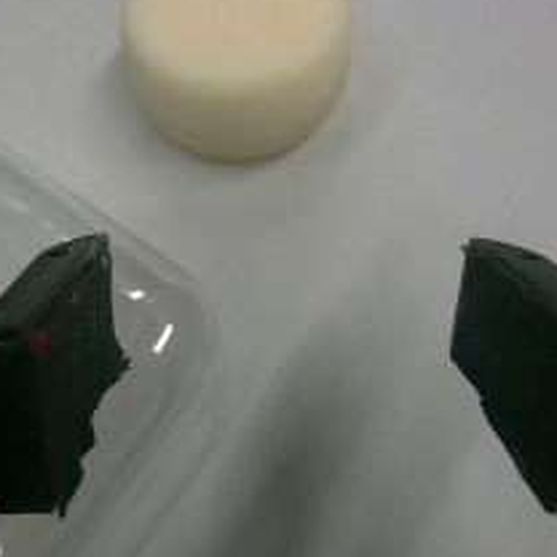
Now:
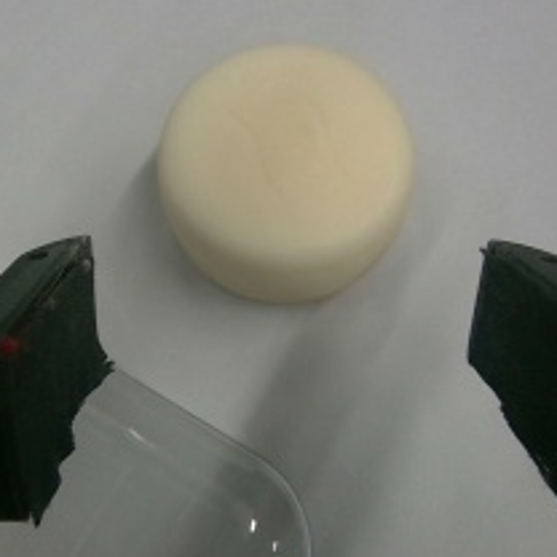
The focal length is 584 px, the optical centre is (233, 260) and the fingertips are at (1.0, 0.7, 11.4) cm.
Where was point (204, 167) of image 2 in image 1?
[164, 20]
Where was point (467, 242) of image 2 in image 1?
[408, 124]
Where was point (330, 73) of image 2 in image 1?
out of view
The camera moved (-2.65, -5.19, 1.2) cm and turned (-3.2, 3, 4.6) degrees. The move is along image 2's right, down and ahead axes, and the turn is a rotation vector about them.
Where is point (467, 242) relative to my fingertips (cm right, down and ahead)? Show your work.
Match in image 1: (408, 124)
Lens distortion: small
Without the rotation = (408, 124) rotated by (3.2, -3, -4.6) degrees = (365, 79)
Shift in y = 79 - 242 = -163 px
Pixels from centre = 79 - 260 = -181 px
Depth = (focal length * move down - pixels from centre * move ahead) / shift = (584 * (-5.19) - (-181) * 1.2) / (-163) = (-3030.96 - (-217.2)) / (-163) = -2813.76 / (-163) = 17.3 cm
Right of the camera = (x - centre x) * depth / focal length = (467 - 233) * 17.3 / 584 = 6.9 cm
Down from the camera = (y - centre y) * depth / focal length = (242 - 260) * 17.3 / 584 = -0.5 cm
From the fingertips = (right, down, depth) - fingertips = (6.9, -0.5, 17.3) - (1.0, 0.7, 11.4) = (5.9, -1.2, 5.9) cm
Between the fingers? no
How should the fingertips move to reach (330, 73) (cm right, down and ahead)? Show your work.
Match in image 1: out of view, so can't triangulate
Estimated depth: about 14.7 cm
Right of the camera = (x - centre x) * depth / focal length = (330 - 233) * 14.7 / 584 = 2.4 cm
Down from the camera = (y - centre y) * depth / focal length = (73 - 260) * 14.7 / 584 = -4.7 cm
From the fingertips = (right, down, depth) - fingertips = (2.4, -4.7, 14.7) - (1.0, 0.7, 11.4) = (1.4, -5.4, 3.3) cm
Between the fingers? no
